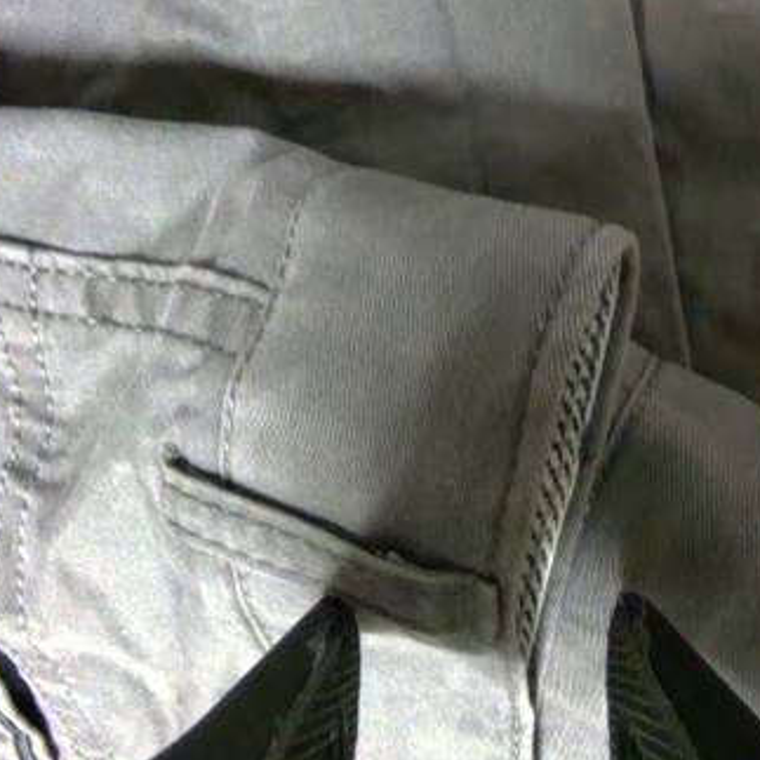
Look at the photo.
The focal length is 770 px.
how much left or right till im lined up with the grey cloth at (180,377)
4.3 cm to the left, roughly.
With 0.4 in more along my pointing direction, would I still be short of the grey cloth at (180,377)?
yes
